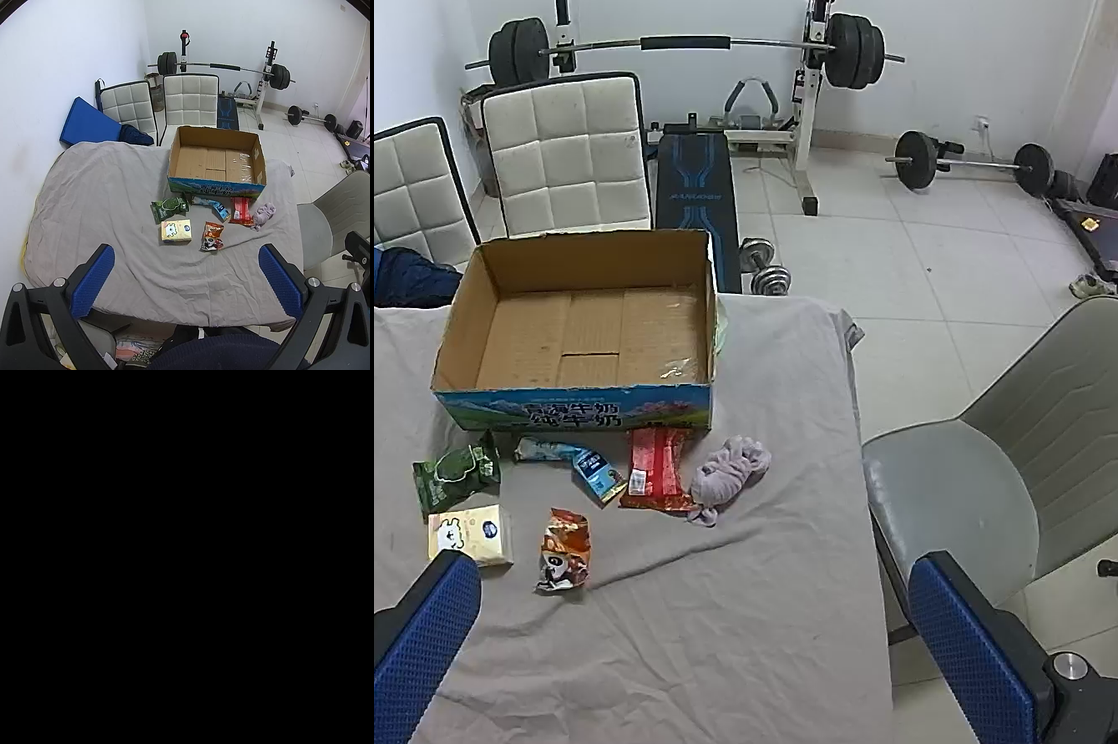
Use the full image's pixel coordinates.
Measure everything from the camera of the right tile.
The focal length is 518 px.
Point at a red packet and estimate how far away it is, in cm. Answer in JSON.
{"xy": [656, 479], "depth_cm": 58.9}
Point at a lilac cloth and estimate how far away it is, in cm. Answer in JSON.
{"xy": [730, 476], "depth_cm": 58.2}
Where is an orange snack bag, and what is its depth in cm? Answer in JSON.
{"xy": [566, 550], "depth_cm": 53.5}
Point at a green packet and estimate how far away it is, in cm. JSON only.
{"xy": [456, 479], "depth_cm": 58.1}
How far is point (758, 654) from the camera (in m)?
0.50
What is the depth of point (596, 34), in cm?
177.1
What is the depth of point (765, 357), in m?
0.71
